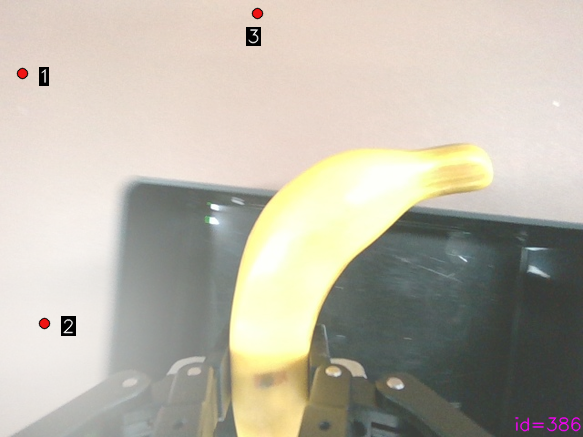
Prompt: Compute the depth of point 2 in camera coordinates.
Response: 34.2 cm

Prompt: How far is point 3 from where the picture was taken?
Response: 31.8 cm

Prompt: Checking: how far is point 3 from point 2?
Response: 35.8 cm

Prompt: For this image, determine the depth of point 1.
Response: 33.7 cm

